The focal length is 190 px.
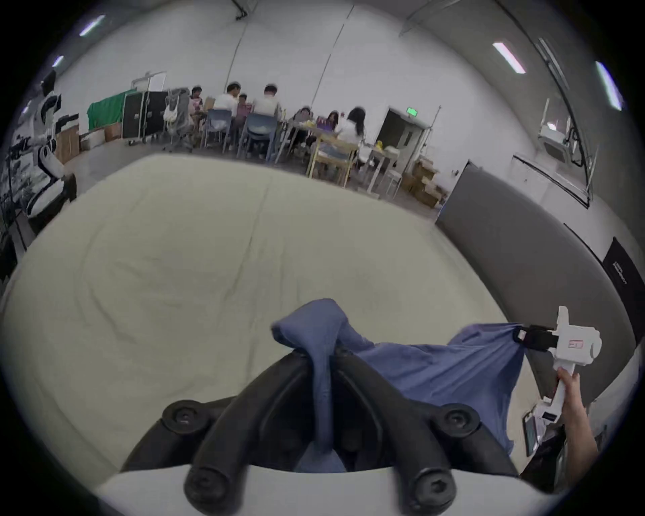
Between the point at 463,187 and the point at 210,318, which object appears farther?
the point at 463,187

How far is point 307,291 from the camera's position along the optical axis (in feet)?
1.309

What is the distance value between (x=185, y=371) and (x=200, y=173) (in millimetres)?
829

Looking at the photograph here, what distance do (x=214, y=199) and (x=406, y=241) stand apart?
0.772 metres

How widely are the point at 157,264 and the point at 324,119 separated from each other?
3.338 metres

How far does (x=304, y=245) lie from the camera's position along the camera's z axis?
518mm

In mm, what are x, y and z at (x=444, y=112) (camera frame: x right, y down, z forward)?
(3973, -4765, 4122)

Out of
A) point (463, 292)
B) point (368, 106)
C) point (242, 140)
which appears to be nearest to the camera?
point (463, 292)

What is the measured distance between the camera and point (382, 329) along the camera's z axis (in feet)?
1.243

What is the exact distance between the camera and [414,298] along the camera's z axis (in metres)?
0.496

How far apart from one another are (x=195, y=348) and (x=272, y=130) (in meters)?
2.875

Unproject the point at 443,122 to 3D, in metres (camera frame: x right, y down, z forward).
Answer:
(3.983, -4.485, 4.362)

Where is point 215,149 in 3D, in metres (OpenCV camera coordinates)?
(-2.036, -2.080, 2.877)

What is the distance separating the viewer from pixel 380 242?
0.684m

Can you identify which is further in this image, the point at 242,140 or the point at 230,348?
the point at 242,140

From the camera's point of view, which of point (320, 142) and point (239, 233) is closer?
point (239, 233)

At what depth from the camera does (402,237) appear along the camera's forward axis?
0.800m

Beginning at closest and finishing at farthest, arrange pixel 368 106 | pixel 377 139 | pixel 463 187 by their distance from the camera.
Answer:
1. pixel 463 187
2. pixel 368 106
3. pixel 377 139

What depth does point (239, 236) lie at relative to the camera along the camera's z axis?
1.511 ft

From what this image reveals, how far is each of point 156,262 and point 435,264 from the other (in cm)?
92.3

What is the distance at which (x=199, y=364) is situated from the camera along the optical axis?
216mm

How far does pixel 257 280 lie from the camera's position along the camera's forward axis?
0.377 meters

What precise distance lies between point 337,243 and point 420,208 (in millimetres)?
4255
